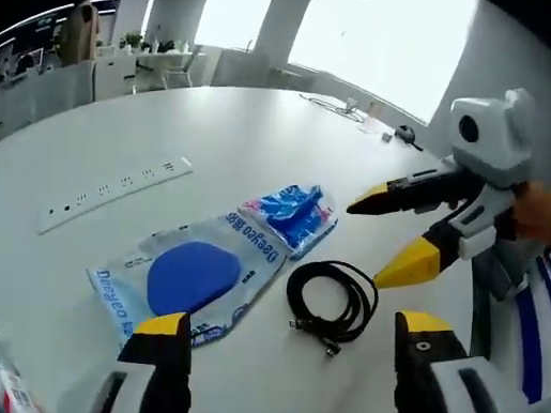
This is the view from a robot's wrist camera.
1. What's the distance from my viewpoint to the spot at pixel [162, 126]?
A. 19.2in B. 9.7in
A.
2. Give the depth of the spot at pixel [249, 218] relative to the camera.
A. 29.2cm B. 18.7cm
A.
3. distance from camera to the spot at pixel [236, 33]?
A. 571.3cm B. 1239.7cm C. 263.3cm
C.
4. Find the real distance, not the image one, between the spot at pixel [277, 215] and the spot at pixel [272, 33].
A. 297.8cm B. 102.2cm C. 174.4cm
A.
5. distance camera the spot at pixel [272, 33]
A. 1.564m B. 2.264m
B.
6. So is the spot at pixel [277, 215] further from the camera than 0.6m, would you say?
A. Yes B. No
B.
